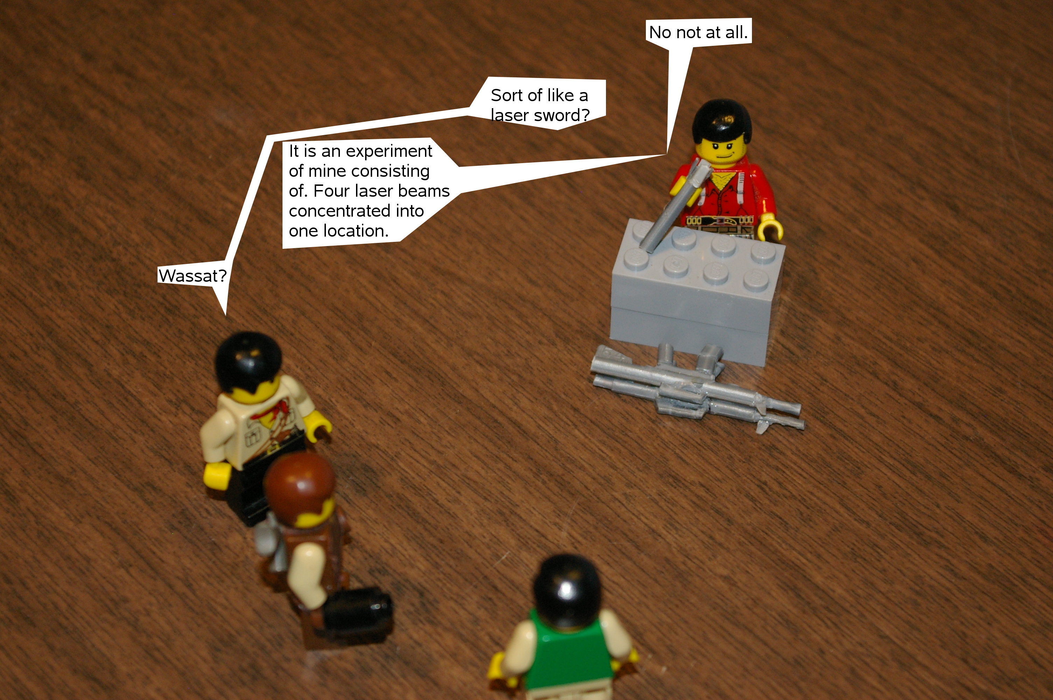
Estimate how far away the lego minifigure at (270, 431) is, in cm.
44.5
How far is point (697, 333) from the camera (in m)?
0.48
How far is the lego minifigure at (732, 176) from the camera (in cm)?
48.3
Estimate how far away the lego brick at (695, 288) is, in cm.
47.8
